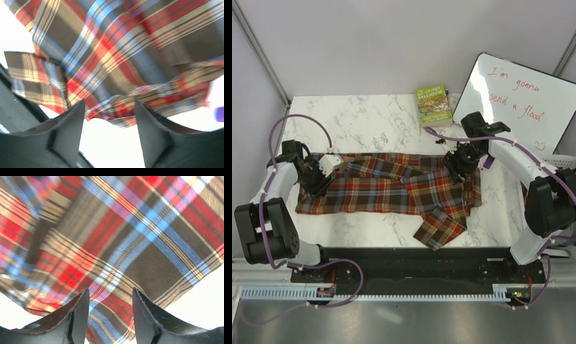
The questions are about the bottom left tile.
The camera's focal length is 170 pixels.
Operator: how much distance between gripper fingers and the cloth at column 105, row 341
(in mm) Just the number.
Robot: 90
